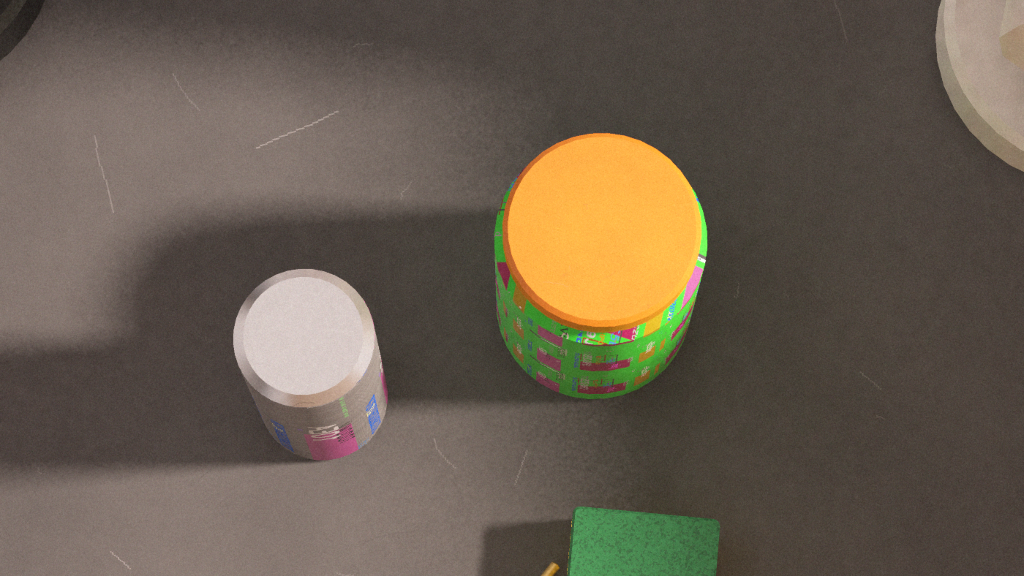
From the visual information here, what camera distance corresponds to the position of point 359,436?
4.323ft

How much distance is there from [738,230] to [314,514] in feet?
0.697

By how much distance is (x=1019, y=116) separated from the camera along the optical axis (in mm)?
1339

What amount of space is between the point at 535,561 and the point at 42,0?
31.5cm

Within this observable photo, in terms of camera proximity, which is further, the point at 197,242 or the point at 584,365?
the point at 197,242

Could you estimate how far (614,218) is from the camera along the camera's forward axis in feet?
4.001

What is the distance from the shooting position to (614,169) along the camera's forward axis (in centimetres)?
122.4

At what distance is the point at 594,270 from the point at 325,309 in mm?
102

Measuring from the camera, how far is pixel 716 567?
1.301 metres

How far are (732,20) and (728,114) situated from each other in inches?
1.63

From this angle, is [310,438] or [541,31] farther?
[541,31]

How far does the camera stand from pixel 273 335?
1220 mm

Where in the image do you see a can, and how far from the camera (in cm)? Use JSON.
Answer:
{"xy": [311, 363], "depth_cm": 121.8}

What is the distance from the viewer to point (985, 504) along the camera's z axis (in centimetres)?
134.1

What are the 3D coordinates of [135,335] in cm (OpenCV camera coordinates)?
(-15.6, 2.0, 135.7)

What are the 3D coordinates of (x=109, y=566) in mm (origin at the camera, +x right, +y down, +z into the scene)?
(-165, 114, 1336)

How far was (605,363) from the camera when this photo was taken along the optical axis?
1.268 metres

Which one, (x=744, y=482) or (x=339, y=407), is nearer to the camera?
(x=339, y=407)
